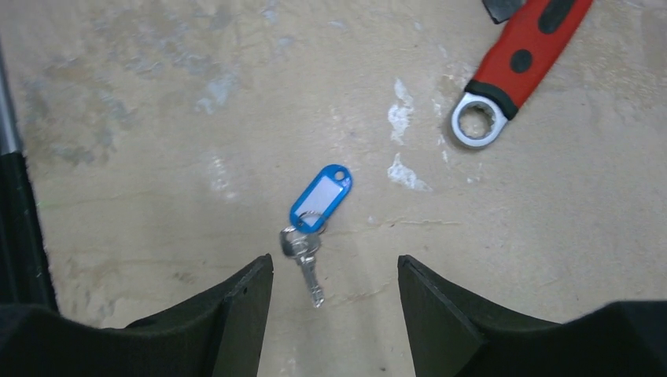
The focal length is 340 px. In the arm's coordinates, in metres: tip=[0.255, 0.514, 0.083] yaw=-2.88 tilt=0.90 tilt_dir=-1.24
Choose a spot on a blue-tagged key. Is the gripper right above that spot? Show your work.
Blue-tagged key: at (315, 204)
Spot straight below the gripper: (345, 243)
Offset right in the image ~ -0.018 m
Offset up in the image ~ 0.025 m
Image right, in the arm's axes = (cos(yaw), sin(yaw)) = (cos(-2.88), sin(-2.88)) = (-0.966, -0.259)
Image up, in the arm's axes = (-sin(yaw), cos(yaw)) = (0.259, -0.966)
Move = offset right * image right + offset up * image up = -0.018 * (-0.966, -0.259) + 0.025 * (0.259, -0.966) = (0.024, -0.019) m
Goal = tip + move = (0.255, 0.514) + (0.024, -0.019) = (0.279, 0.495) m
Length of the move = sqrt(0.024**2 + (-0.019)**2) = 0.031 m
Lined up (within 0.02 m)? 0.031 >= 0.02, so no
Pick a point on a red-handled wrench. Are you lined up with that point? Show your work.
Red-handled wrench: at (543, 25)
Spot straight below the gripper: (345, 243)
Offset right in the image ~ 0.115 m
Offset up in the image ~ 0.127 m
Image right, in the arm's axes = (cos(yaw), sin(yaw)) = (cos(-2.88), sin(-2.88)) = (-0.966, -0.259)
Image up, in the arm's axes = (-sin(yaw), cos(yaw)) = (0.259, -0.966)
Move = offset right * image right + offset up * image up = 0.115 * (-0.966, -0.259) + 0.127 * (0.259, -0.966) = (-0.078, -0.152) m
Goal = tip + move = (0.255, 0.514) + (-0.078, -0.152) = (0.177, 0.362) m
Length of the move = sqrt((-0.078)**2 + (-0.152)**2) = 0.171 m
Lined up (within 0.02 m)? 0.171 >= 0.02, so no
